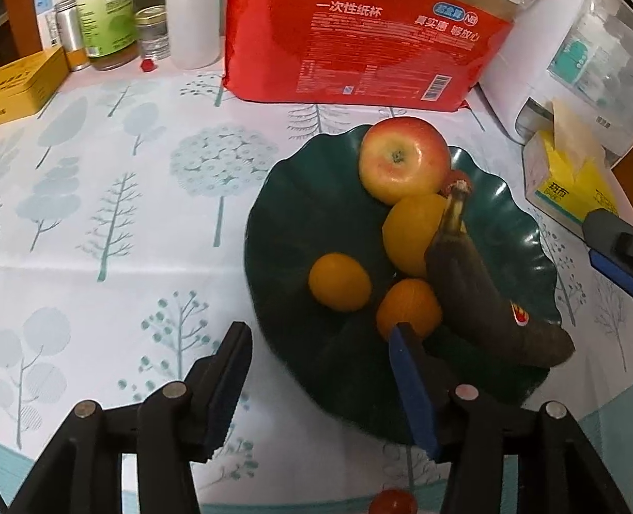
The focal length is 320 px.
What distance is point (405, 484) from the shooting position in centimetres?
15.0

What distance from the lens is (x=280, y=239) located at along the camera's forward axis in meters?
0.196

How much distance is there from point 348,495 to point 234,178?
23.0cm

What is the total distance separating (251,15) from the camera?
190 mm

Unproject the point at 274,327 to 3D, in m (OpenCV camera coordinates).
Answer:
(-0.022, 0.036, 0.161)

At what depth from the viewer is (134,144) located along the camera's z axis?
9.31 inches

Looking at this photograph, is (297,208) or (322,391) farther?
(297,208)

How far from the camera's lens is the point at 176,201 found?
0.216m

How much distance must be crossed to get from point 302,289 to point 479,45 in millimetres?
289

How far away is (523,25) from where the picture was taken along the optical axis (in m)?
0.242

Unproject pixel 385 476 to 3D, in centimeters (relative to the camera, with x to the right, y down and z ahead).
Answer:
(4.0, 12.9, 15.1)

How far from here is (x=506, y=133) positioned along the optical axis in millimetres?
349

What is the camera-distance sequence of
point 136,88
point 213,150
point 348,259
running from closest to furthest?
point 348,259, point 213,150, point 136,88

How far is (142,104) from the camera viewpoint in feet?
0.866

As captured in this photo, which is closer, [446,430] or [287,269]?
[446,430]

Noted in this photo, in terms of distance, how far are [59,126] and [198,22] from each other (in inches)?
7.42

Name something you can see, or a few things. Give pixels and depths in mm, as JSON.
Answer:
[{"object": "small orange tangerine", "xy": [409, 308], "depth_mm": 161}, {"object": "dark green scalloped plate", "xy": [298, 210], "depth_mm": 212}, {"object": "blackened banana", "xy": [484, 308], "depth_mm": 151}]

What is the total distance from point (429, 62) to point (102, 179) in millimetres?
317
